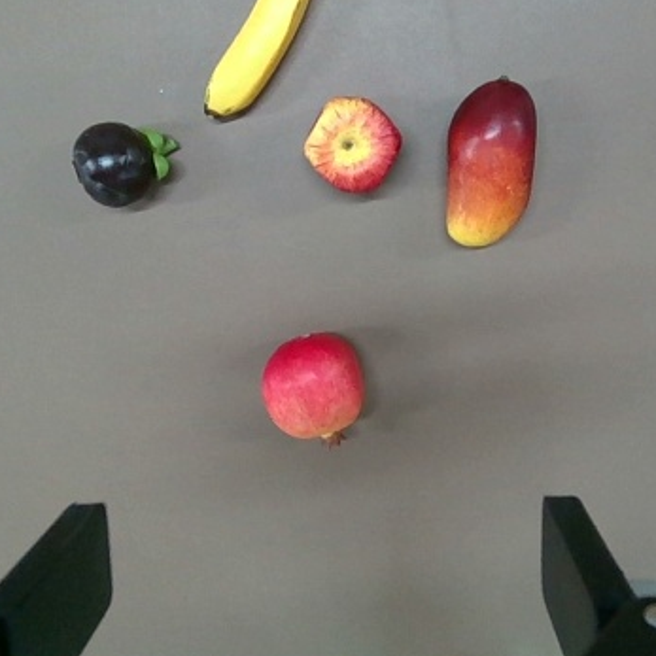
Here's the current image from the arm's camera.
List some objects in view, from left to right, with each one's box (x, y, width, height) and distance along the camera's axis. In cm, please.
- red pomegranate: [263, 331, 102, 117], 53.5 cm
- red mango: [446, 78, 91, 170], 50.9 cm

